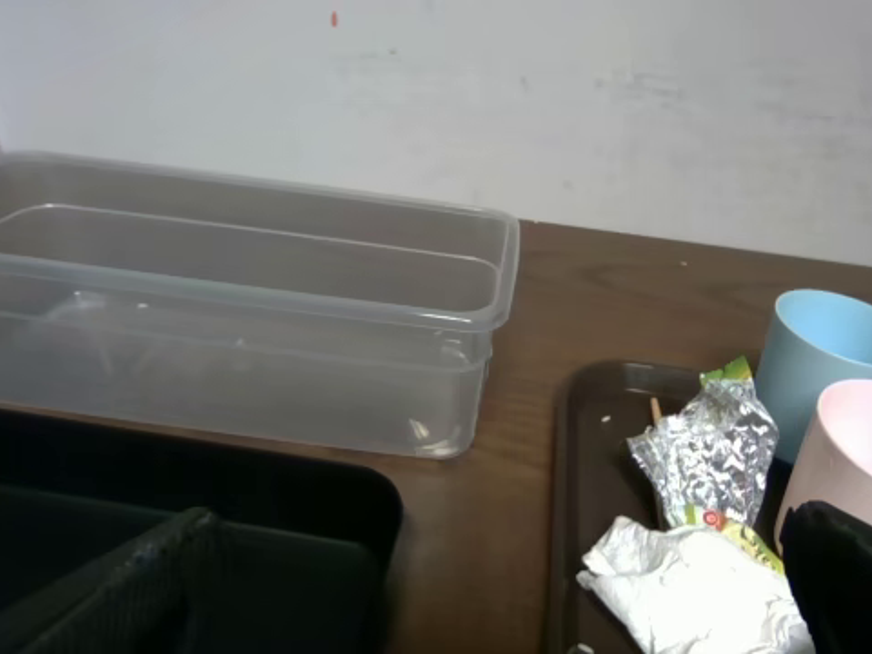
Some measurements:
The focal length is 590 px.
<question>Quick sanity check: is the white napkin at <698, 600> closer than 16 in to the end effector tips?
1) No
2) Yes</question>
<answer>2) Yes</answer>
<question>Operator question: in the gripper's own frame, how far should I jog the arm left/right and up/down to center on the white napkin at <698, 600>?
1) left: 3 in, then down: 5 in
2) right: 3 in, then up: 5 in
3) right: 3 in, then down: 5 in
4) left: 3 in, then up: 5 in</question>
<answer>3) right: 3 in, then down: 5 in</answer>
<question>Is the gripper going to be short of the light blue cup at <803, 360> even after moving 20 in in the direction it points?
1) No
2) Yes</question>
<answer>1) No</answer>
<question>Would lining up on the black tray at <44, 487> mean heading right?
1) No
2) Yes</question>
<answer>1) No</answer>
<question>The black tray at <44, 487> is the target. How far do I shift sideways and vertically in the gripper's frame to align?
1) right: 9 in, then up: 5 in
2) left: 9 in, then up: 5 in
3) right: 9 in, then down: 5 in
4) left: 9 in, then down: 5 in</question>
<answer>4) left: 9 in, then down: 5 in</answer>
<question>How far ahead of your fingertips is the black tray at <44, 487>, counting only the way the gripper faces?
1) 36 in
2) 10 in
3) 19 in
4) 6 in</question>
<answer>4) 6 in</answer>
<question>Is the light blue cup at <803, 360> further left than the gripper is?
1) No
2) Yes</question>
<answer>1) No</answer>
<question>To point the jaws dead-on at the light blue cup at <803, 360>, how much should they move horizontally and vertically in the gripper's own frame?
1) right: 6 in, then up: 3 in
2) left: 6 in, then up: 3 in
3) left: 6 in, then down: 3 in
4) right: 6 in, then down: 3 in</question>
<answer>4) right: 6 in, then down: 3 in</answer>
